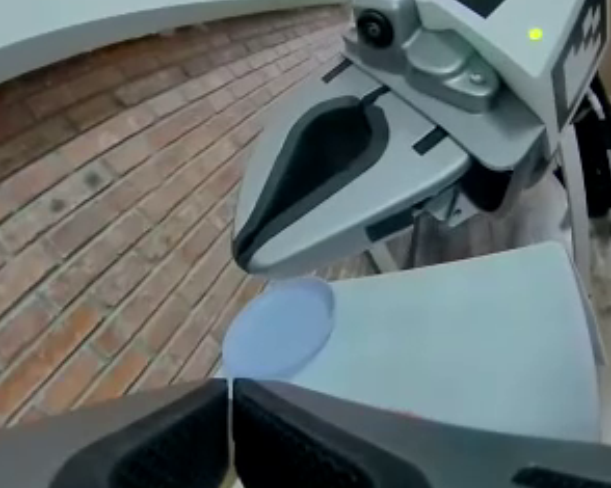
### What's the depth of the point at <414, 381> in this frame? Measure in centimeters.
around 43.5 centimeters

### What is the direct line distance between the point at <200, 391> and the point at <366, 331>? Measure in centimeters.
around 49.9 centimeters

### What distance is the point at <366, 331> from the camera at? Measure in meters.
around 0.559 meters

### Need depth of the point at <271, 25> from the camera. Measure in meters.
around 1.269 meters

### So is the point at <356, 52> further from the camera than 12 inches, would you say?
no

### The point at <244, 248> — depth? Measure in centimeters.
around 13.8 centimeters

